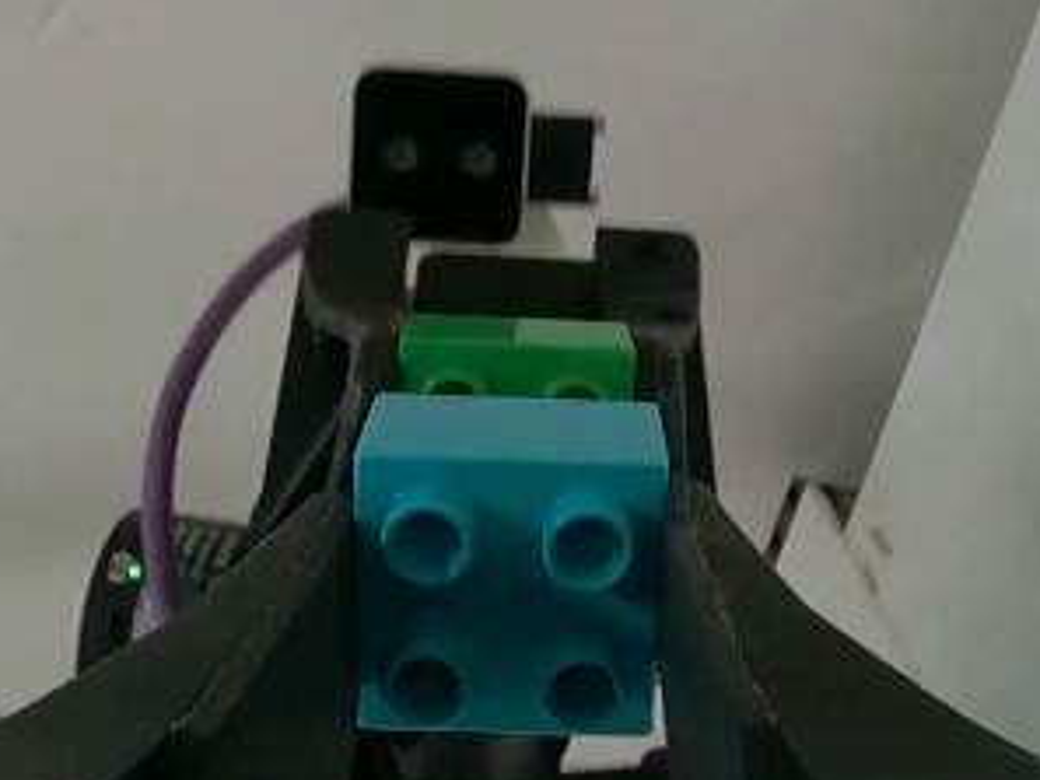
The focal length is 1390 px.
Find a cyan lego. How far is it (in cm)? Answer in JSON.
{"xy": [505, 508], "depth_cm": 13.5}
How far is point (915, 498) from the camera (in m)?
0.625
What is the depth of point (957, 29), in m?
0.696
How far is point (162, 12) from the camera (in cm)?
65.9
